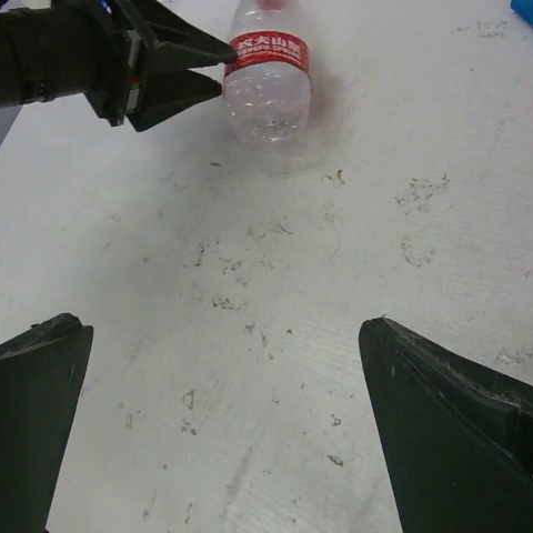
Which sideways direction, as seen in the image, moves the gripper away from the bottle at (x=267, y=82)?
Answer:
left
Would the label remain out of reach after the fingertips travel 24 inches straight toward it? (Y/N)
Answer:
N
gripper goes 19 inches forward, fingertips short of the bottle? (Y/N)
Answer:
N
